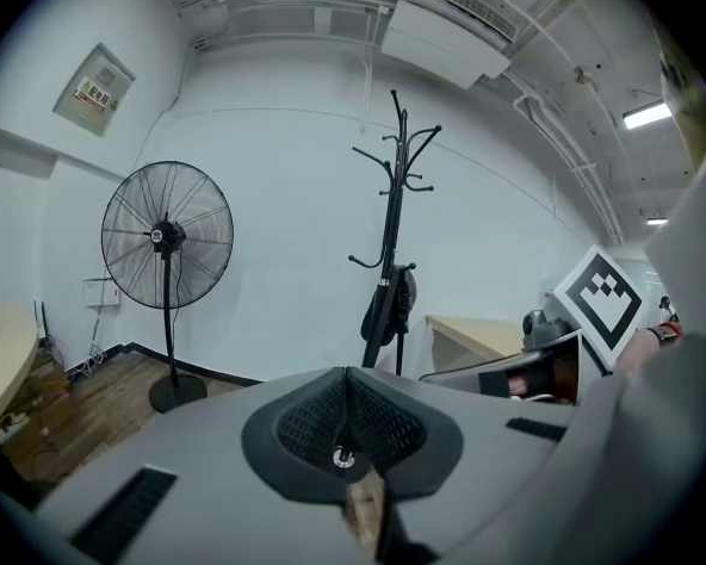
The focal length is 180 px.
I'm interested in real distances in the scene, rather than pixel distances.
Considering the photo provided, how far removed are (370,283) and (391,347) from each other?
57.7 centimetres

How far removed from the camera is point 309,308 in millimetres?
1261

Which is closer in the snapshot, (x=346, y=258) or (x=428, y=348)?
(x=346, y=258)

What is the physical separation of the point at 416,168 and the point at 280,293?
1509 millimetres

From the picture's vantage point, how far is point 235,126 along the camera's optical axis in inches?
40.10

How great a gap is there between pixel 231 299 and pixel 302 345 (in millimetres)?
613

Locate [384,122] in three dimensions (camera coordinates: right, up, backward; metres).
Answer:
(0.289, 1.410, -1.261)

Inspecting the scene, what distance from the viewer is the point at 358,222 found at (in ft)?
4.191

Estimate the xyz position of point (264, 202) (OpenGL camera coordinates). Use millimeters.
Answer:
(-630, 573, -1138)

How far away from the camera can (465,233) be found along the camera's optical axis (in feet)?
4.889

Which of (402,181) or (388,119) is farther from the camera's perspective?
(388,119)

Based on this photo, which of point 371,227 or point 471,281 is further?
point 471,281

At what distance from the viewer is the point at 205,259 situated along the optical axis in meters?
0.925

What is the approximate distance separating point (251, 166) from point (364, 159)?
0.868 meters

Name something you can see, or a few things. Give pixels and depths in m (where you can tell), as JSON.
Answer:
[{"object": "black coat stand", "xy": [391, 252], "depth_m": 0.730}, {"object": "black standing fan", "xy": [167, 237]}]

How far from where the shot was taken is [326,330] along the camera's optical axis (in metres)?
1.298

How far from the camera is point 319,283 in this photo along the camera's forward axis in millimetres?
1259

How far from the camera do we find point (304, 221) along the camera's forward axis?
47.48 inches
